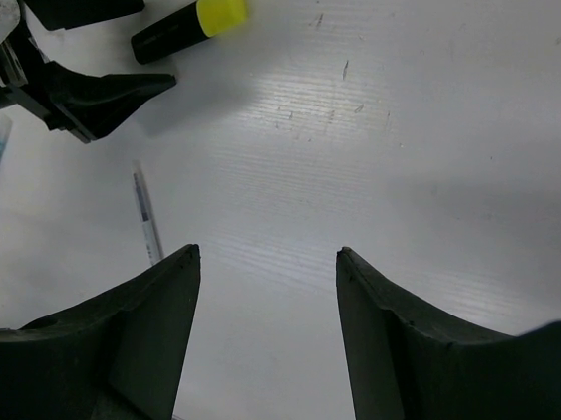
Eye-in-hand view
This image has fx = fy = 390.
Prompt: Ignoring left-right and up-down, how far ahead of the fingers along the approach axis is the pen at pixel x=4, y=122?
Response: 259 millimeters along the approach axis.

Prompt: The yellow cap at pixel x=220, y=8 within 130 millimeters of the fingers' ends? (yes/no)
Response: no

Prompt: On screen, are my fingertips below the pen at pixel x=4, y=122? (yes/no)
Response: Yes.

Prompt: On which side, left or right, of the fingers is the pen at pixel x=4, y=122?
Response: My answer: left.

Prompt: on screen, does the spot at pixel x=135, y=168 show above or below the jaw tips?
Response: In the photo, the spot at pixel x=135, y=168 is above the jaw tips.

